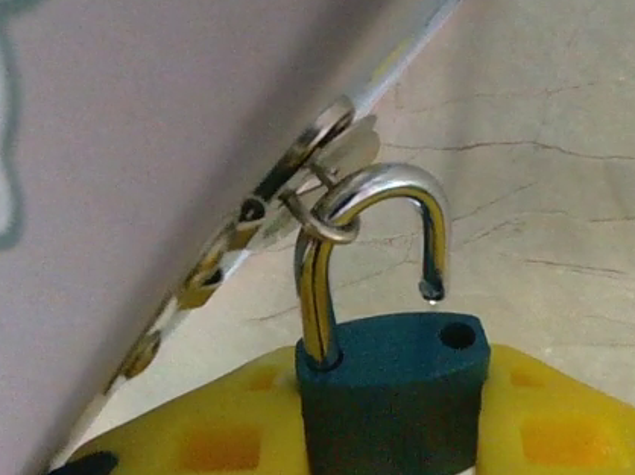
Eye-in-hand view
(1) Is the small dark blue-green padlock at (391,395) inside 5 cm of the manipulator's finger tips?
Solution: Yep
